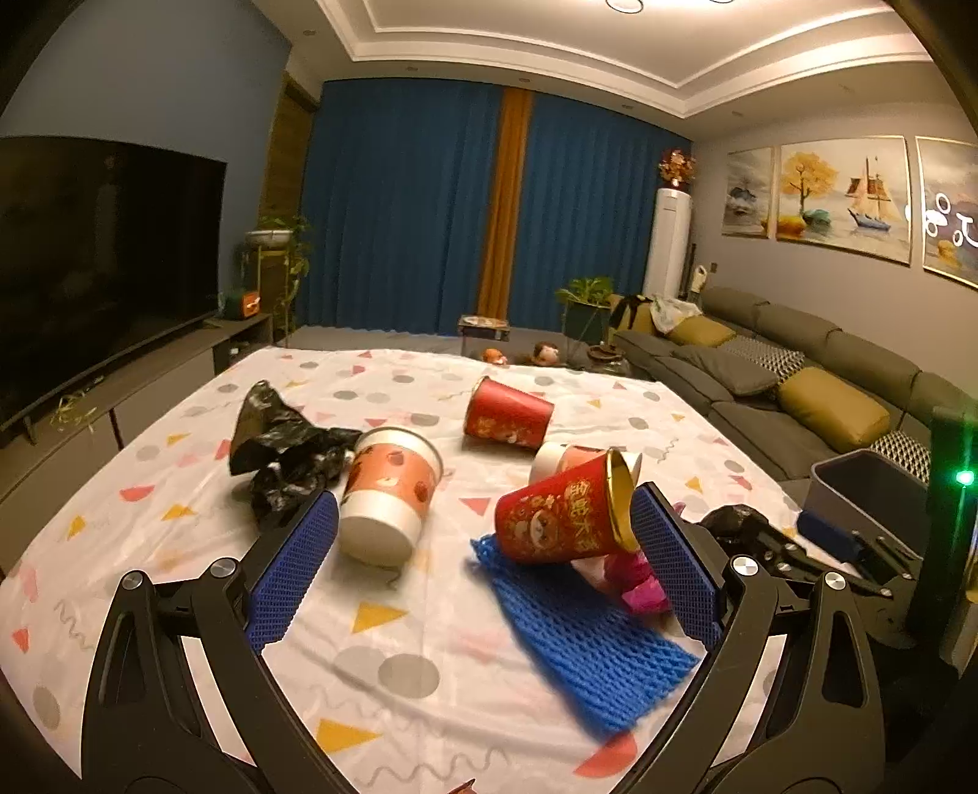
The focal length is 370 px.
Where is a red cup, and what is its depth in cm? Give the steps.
Position in the image: (507, 415)
Endpoints: (469, 403), (547, 427)
Size in the image = sqrt((547 - 469)**2 + (427 - 403)**2) = 82 px
Actual size ~ 8.1 cm
Depth = focal length * actual size / size in the image = 370 * 8.1 / 82 = 36.5 cm
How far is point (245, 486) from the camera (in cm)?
26.2
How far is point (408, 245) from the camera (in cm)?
295.7
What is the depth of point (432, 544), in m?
0.247
